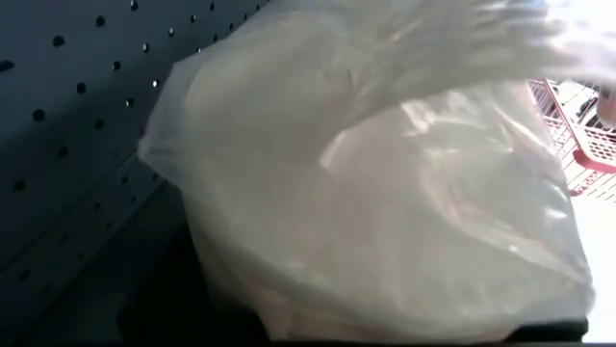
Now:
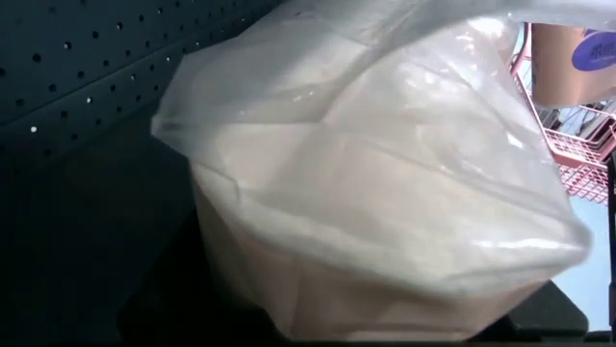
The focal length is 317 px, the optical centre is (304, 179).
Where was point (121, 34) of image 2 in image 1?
[128, 110]
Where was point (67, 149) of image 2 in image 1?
[68, 275]
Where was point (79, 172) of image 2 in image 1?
[87, 305]
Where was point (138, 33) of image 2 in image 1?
[148, 102]
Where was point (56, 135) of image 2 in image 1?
[51, 266]
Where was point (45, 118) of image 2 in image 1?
[34, 252]
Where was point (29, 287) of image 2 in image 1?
out of view
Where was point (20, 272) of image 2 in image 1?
out of view
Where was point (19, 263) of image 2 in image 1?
out of view
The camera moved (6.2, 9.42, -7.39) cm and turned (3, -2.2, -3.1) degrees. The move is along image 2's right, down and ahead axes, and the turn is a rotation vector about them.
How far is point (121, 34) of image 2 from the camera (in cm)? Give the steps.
Match in image 1: (128, 110)
Lens distortion: small
Corrected for the turn = (128, 110) rotated by (-3, 2.2, 3.1) degrees = (149, 120)
Disparity in y = 120 − 34 = 86 px
Pixels from centre = 120 − 179 = -59 px
Depth = (focal length × move down − pixels from centre × move ahead) ÷ disparity = (317 × 9.42 − (-59) × (-7.39)) ÷ 86 = (2986.14 − 436.01) ÷ 86 = 2550.13 ÷ 86 = 29.7 cm
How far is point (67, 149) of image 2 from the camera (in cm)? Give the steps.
Match in image 1: (68, 275)
Lens distortion: small
Corrected for the turn = (68, 275) rotated by (-3, 2.2, 3.1) degrees = (78, 278)
Disparity in y = 278 − 149 = 129 px
Pixels from centre = 278 − 179 = 99 px
Depth = (focal length × move down − pixels from centre × move ahead) ÷ disparity = (317 × 9.42 − 99 × (-7.39)) ÷ 129 = (2986.14 − (-731.61)) ÷ 129 = 3717.75 ÷ 129 = 28.8 cm
